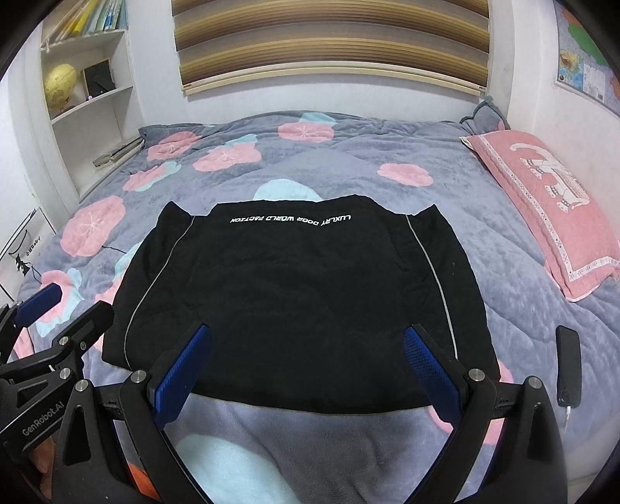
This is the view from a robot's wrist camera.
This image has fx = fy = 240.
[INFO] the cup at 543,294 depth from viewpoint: not in this picture
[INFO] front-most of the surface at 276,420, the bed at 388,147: the surface at 276,420
